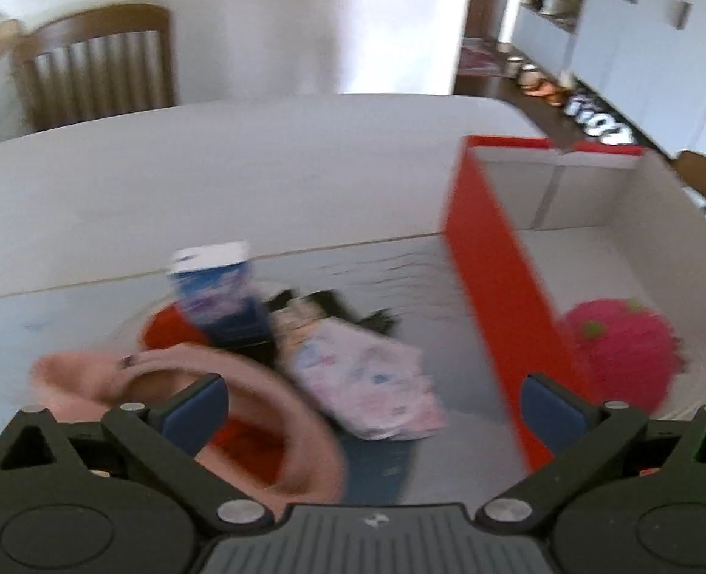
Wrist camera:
### Check: the pale printed packet near [368, 387] nearer than 0.7 m to camera?
Yes.

### ok so the pink plush ball near [623, 350] and the white table near [198, 174], which one is further away from the camera in this shot
The white table.

### What's the straight distance from the small blue-and-white carton near [216, 283] over to the pale printed packet near [368, 387]?
About 0.122 m.

### i need the depth for the small blue-and-white carton near [216, 283]
About 0.288 m.

### Estimate depth: the open cardboard box near [502, 302].
About 0.307 m.

### As seen in the photo, which lies farther from the camera: the spot at pixel [153, 332] or the spot at pixel [175, 300]?
The spot at pixel [175, 300].

